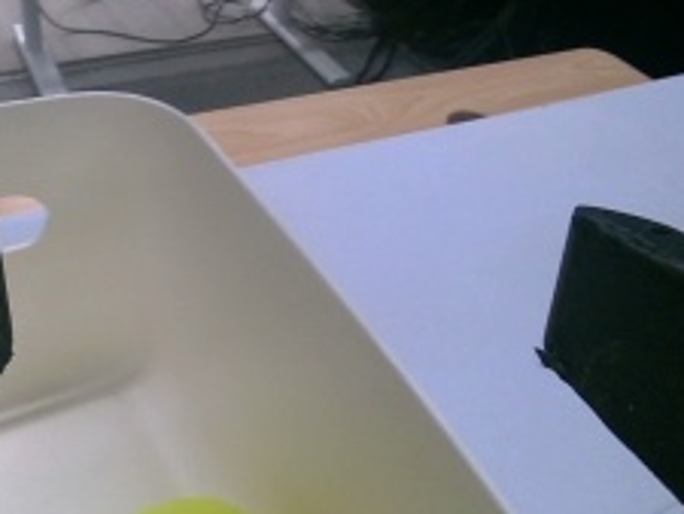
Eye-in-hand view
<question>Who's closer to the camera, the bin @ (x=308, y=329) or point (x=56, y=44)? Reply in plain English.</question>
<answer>The bin @ (x=308, y=329) is closer to the camera.</answer>
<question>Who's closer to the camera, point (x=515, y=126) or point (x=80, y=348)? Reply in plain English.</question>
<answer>Point (x=80, y=348) is closer to the camera.</answer>
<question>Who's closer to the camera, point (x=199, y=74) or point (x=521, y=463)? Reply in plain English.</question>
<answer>Point (x=521, y=463) is closer to the camera.</answer>
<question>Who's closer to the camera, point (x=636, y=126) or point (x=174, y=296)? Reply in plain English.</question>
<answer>Point (x=174, y=296) is closer to the camera.</answer>
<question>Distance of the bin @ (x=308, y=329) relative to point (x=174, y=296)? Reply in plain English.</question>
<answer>approx 9.4 cm</answer>
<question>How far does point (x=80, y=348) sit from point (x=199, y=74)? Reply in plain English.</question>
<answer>~167.0 cm</answer>
